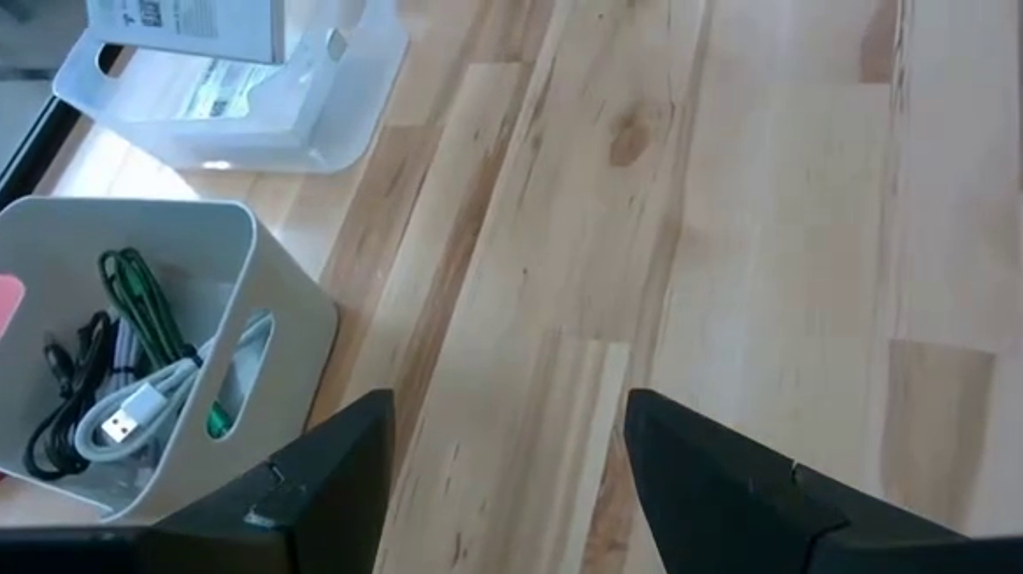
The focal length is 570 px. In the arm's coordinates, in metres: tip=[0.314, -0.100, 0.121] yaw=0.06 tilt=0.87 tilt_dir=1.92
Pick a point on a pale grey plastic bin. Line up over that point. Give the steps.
Pale grey plastic bin: at (283, 299)
Spot straight below the gripper: (610, 517)
Offset right in the image ≈ -0.130 m
Offset up in the image ≈ 0.094 m
Image right, in the arm's axes = (cos(yaw), sin(yaw)) = (cos(0.06), sin(0.06)) = (0.998, 0.060)
Image up, in the arm's axes = (-sin(yaw), cos(yaw)) = (-0.060, 0.998)
Move = offset right × image right + offset up × image up = -0.130 × (0.998, 0.060) + 0.094 × (-0.060, 0.998) = (-0.135, 0.086) m
Goal = tip + move = (0.314, -0.100) + (-0.135, 0.086) = (0.179, -0.014) m
Length of the move = √((-0.135)² + 0.086²) = 0.160 m
Lined up before moving (within 0.02 m)? 0.160 ≥ 0.02, so no
